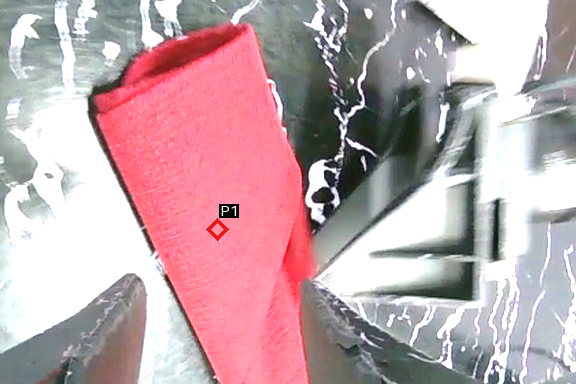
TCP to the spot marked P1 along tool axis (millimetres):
90
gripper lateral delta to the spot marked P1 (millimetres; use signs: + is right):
-6
